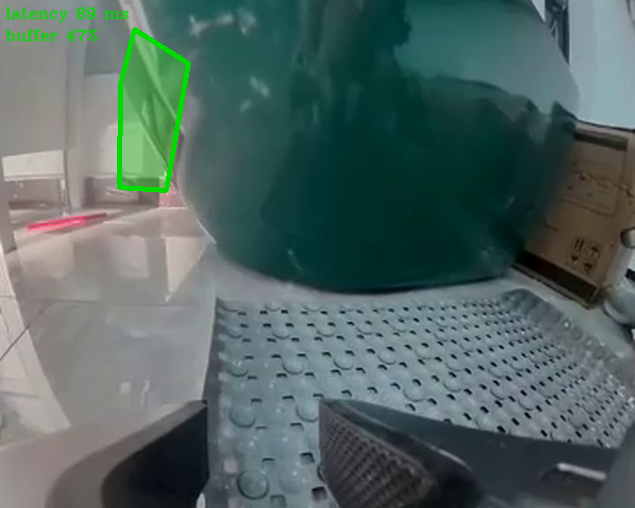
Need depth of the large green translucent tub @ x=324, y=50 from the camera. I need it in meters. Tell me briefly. 0.246 meters or so.
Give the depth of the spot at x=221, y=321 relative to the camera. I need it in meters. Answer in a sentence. It's roughly 0.301 meters from the lens.
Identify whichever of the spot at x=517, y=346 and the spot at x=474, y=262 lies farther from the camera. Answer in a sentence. I'd go with the spot at x=474, y=262.
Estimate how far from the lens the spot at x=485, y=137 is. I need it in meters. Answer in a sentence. The depth is 0.370 meters.
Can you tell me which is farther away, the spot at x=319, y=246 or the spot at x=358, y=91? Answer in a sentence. I think the spot at x=319, y=246.
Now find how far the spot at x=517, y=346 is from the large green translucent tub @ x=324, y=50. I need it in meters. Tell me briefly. Estimated: 0.471 meters.
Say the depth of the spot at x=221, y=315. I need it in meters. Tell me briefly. About 0.312 meters.
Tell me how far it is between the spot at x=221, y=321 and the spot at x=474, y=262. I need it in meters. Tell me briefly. About 0.527 meters.
